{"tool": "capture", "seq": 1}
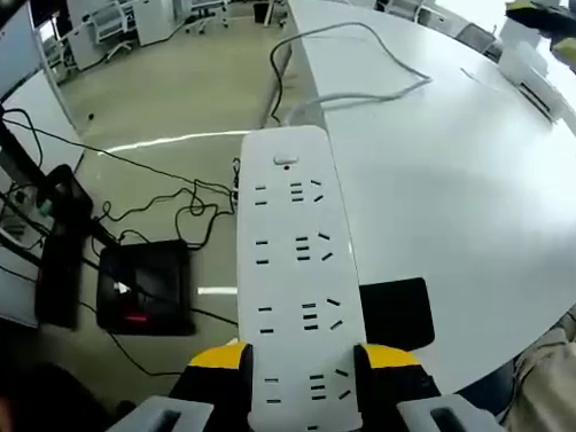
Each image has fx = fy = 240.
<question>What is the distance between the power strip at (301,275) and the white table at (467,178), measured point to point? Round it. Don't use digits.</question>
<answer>twenty-three centimetres</answer>
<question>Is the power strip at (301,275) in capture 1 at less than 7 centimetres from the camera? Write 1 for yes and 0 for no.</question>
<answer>0</answer>
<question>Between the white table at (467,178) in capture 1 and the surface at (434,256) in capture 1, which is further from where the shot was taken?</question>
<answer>the white table at (467,178) in capture 1</answer>
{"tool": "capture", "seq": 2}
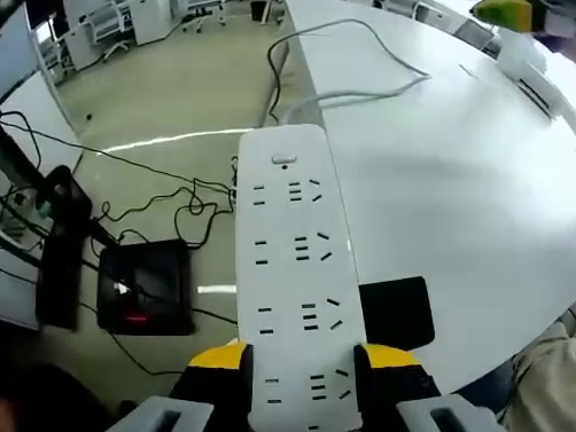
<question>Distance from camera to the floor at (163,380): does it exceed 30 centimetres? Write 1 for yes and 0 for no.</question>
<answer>1</answer>
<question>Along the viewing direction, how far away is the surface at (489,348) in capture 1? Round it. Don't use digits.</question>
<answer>thirteen centimetres</answer>
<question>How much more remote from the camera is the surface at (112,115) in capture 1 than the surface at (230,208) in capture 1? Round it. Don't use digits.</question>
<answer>thirty-six centimetres</answer>
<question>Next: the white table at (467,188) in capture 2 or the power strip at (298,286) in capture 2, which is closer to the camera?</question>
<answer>the power strip</answer>
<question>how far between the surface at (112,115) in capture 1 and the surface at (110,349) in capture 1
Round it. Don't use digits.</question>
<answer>one hundred sixty-four centimetres</answer>
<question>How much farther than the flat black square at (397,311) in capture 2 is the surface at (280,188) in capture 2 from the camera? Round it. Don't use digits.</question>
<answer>three centimetres</answer>
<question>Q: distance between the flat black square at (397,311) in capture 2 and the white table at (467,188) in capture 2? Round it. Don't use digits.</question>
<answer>seventeen centimetres</answer>
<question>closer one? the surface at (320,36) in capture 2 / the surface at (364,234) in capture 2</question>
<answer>the surface at (364,234) in capture 2</answer>
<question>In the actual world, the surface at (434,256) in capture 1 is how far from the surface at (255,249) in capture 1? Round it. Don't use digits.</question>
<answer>fourteen centimetres</answer>
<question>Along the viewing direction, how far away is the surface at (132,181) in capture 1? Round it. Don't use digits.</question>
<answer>one hundred eight centimetres</answer>
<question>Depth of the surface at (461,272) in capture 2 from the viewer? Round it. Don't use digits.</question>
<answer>sixteen centimetres</answer>
